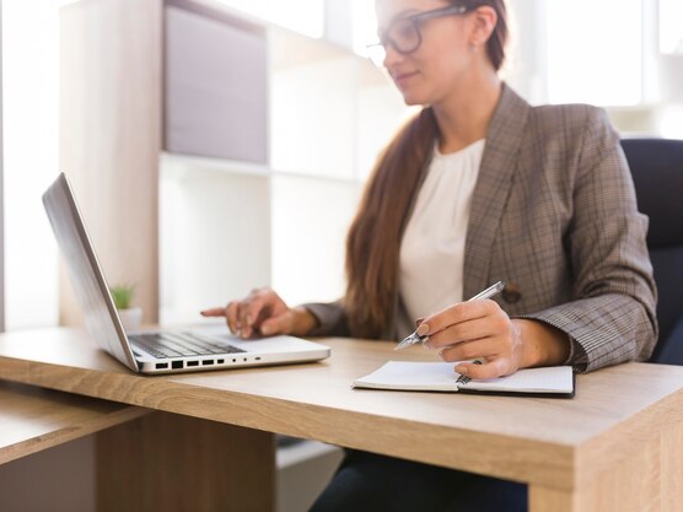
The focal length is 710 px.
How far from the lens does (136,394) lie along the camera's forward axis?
29.6 inches

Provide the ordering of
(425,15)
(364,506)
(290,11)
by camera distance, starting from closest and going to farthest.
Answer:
1. (364,506)
2. (425,15)
3. (290,11)

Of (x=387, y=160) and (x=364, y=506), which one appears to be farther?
(x=387, y=160)

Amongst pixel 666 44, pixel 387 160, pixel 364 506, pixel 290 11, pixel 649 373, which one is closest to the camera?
pixel 649 373

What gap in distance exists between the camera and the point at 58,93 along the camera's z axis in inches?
61.4

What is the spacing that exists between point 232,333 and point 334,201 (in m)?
1.12

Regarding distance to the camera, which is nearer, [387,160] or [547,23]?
[387,160]

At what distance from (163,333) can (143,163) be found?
55cm

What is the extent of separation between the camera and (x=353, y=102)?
6.86 ft

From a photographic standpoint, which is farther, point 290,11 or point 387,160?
point 290,11

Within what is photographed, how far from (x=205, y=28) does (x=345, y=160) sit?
64 centimetres

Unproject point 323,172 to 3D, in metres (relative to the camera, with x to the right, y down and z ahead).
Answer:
(-0.05, -0.25, 2.17)

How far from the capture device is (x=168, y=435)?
116 centimetres

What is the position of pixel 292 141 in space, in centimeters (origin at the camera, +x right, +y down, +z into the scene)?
(-15, -35, 219)

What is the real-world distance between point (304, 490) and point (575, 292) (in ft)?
3.53

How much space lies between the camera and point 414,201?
132 cm

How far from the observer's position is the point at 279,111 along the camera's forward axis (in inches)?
86.4

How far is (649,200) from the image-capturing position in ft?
4.04

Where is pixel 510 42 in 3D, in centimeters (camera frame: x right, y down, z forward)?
(31, -40, 132)

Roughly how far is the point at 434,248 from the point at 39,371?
66cm

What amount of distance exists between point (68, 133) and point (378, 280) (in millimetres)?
785

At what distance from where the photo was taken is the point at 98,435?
124cm

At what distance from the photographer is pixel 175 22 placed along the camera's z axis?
1563 mm
